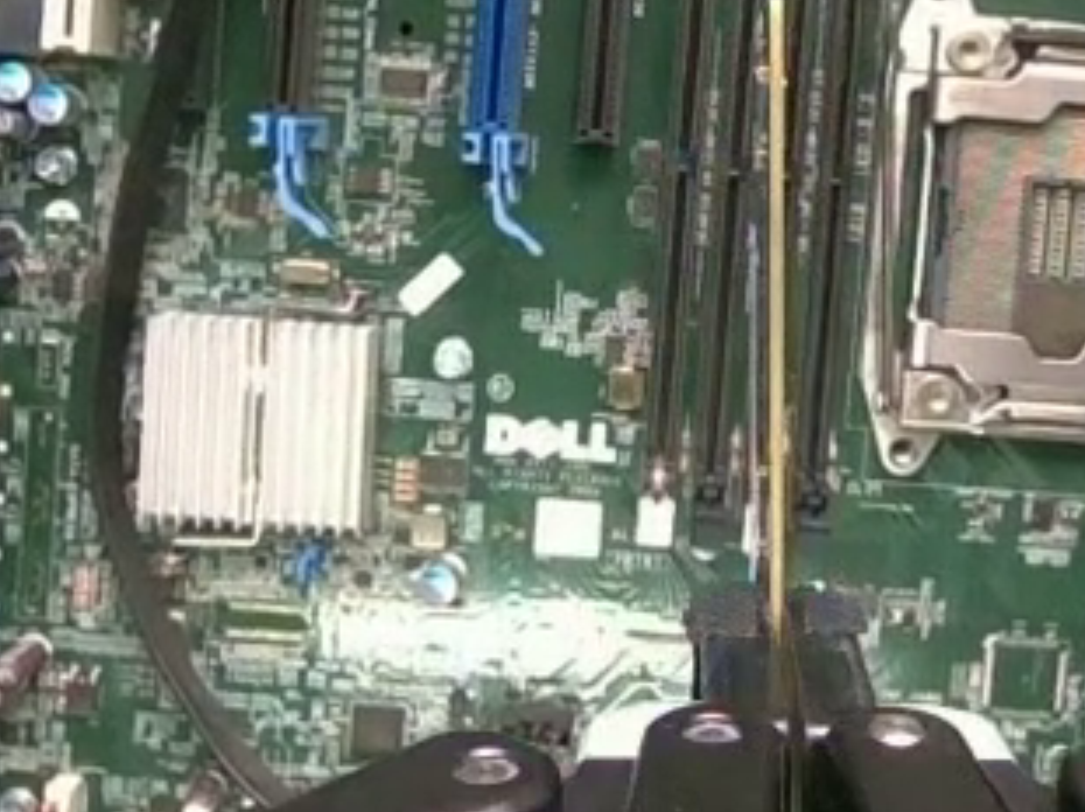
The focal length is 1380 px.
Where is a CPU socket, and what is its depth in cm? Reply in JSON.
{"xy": [1058, 250], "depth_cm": 28.0}
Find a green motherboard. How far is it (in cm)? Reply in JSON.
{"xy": [1065, 589], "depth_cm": 28.5}
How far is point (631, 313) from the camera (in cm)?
28.1
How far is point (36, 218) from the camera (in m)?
0.277
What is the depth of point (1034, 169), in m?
0.279
